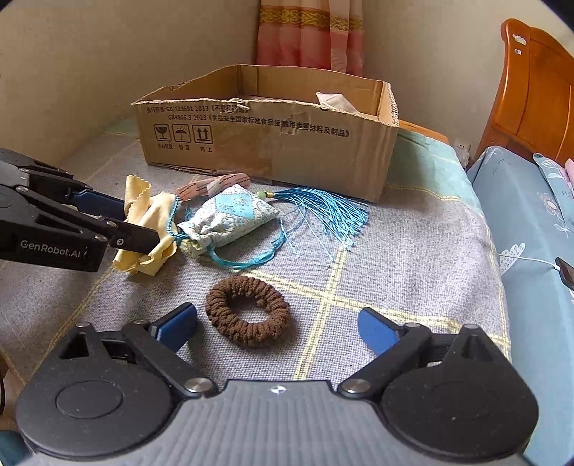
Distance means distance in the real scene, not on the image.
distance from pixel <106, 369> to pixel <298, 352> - 10.8cm
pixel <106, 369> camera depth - 5.5cm
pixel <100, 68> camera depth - 29.7cm
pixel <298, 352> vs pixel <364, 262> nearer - Pixel <298, 352>
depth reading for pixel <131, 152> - 29.9cm
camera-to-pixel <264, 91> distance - 40.3cm
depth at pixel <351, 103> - 37.6cm
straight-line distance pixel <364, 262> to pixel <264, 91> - 36.3cm
